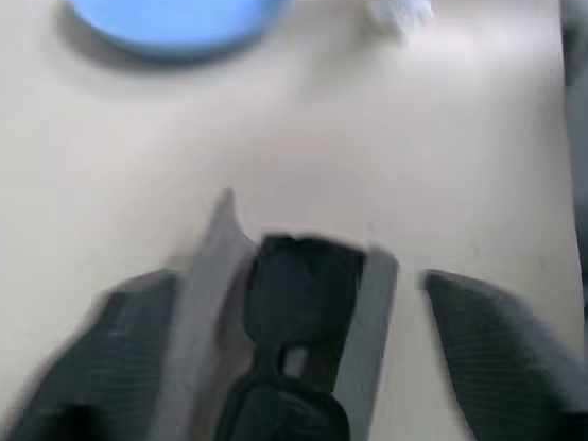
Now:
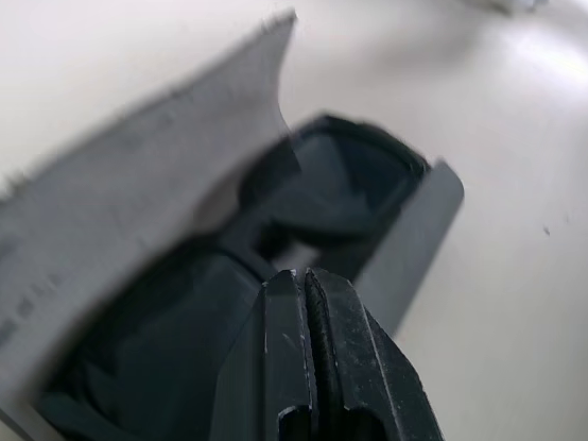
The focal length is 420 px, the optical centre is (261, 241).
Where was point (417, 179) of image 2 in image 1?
[364, 258]
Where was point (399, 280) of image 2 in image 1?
[374, 342]
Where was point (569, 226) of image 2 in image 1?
[501, 221]
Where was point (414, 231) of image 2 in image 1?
[374, 300]
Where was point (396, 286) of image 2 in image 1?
[373, 348]
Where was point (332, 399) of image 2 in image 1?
on the gripper
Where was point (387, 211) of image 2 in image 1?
[350, 296]
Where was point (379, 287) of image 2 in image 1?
[361, 358]
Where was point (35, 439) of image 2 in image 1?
out of view
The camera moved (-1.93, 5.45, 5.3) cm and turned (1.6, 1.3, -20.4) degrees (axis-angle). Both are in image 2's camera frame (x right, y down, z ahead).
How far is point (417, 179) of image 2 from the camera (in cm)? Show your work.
In image 1: (364, 258)
Lens distortion: small
Corrected for the turn = (364, 258) rotated by (-1.6, -1.3, 20.4) degrees = (340, 303)
Shift in y = 303 − 179 = 124 px
Pixels from centre = 303 − 241 = 62 px
Depth = (focal length × move down − pixels from centre × move ahead) ÷ shift = (420 × 5.45 − 62 × 5.3) ÷ 124 = (2289 − 328.6) ÷ 124 = 1960.4 ÷ 124 = 15.8 cm
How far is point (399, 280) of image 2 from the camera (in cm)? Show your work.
In image 1: (374, 342)
Lens distortion: small
Corrected for the turn = (374, 342) rotated by (-1.6, -1.3, 20.4) degrees = (321, 385)
Shift in y = 385 − 280 = 105 px
Pixels from centre = 385 − 241 = 144 px
Depth = (focal length × move down − pixels from centre × move ahead) ÷ shift = (420 × 5.45 − 144 × 5.3) ÷ 105 = (2289 − 763.2) ÷ 105 = 1525.8 ÷ 105 = 14.5 cm
